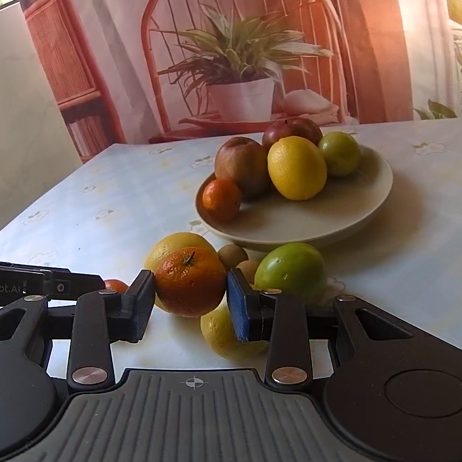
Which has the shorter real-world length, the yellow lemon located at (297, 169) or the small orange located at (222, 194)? The small orange.
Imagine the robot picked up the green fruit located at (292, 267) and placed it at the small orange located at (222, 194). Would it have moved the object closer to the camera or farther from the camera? Farther.
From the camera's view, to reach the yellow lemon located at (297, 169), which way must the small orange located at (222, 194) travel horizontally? Right.
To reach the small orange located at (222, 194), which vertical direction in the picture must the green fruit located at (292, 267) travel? Up.
